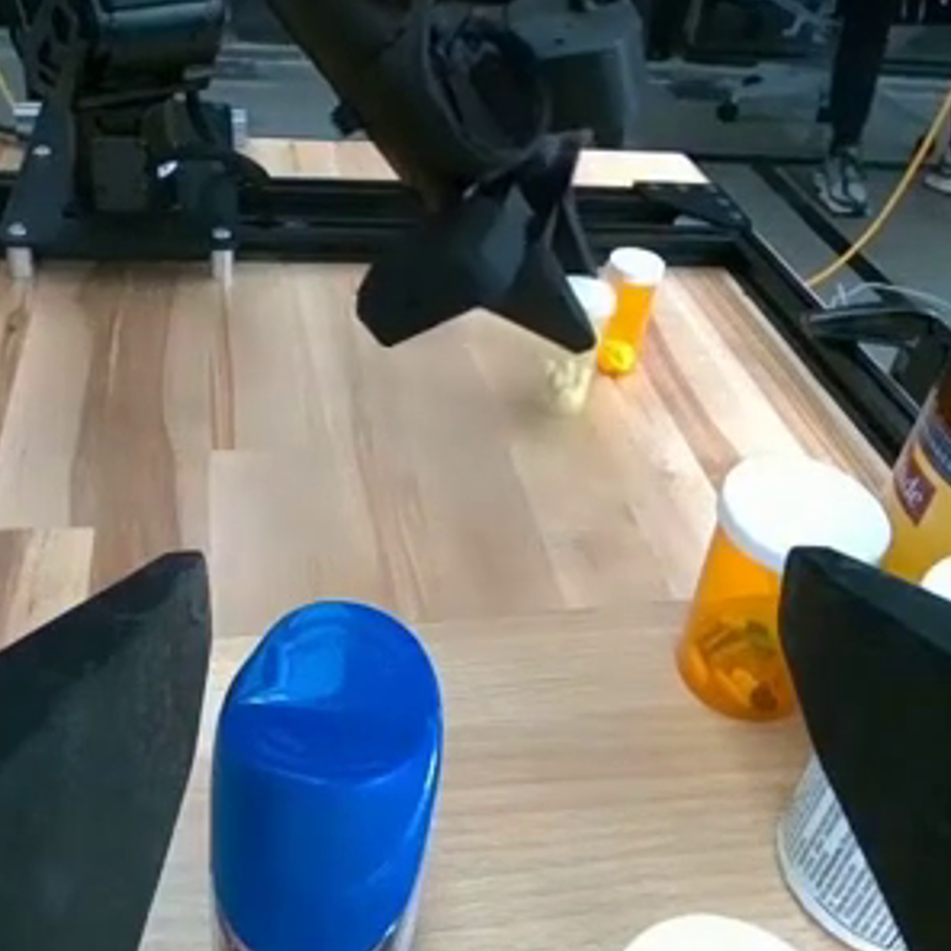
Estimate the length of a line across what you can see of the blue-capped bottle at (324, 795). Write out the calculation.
True span ≈ 3.8 cm
Opposite edges: (213, 795), (435, 795)
Span in pixels = 435 − 213 = 222 px
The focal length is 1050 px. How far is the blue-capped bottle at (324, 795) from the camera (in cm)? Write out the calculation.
Distance from the camera = focal length × true span ÷ span in pixels = 1050 × 3.8 ÷ 222 = 18.0 cm
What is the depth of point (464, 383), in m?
0.516
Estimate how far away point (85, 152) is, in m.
0.557
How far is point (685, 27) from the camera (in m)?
3.398
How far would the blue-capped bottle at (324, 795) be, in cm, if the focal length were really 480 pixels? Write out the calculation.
Distance from the camera = focal length × true span ÷ span in pixels = 480 × 3.8 ÷ 222 = 8.2 cm
